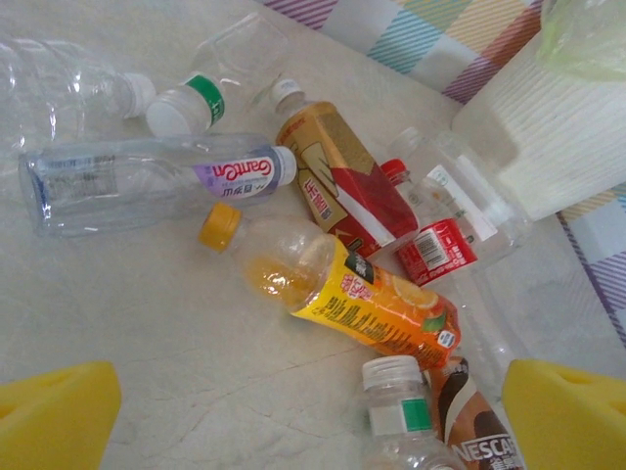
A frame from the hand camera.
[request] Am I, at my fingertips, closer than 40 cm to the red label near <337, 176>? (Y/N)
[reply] Y
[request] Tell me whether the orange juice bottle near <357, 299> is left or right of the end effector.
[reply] right
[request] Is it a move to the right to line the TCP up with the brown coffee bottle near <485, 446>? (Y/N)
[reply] Y
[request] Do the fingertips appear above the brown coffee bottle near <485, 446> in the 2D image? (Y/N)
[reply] Y
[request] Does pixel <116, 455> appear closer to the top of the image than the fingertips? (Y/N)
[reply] N
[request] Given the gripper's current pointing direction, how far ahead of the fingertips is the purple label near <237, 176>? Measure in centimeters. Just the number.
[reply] 18.3
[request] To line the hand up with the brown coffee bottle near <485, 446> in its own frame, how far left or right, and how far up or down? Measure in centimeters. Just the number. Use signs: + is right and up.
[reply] (11.9, -16.7)
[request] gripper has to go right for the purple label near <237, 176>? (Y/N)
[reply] N
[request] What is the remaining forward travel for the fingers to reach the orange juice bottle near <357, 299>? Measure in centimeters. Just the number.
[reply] 14.5
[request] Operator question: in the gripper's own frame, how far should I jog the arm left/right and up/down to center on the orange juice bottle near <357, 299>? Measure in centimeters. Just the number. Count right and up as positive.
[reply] (3.3, -7.9)
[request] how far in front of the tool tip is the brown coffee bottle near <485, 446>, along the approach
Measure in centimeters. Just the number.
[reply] 10.0
